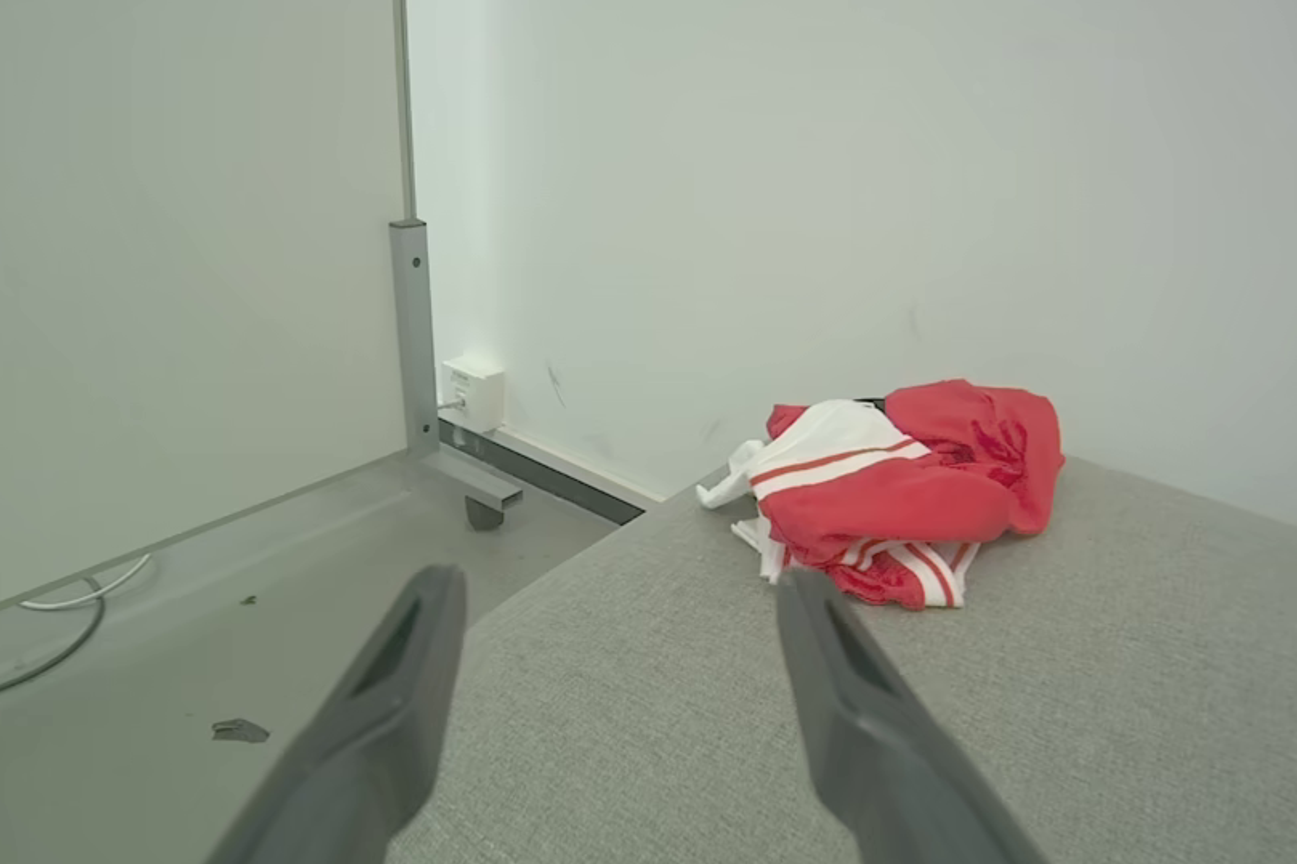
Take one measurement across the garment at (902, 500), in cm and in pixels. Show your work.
True span ≈ 17.1 cm
Opposite edges: (736, 525), (1053, 478)
Span in the image = √((1053 − 736)² + (525 − 478)²) = 320 px
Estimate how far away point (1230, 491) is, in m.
0.60
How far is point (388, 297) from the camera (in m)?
0.86
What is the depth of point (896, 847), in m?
0.07
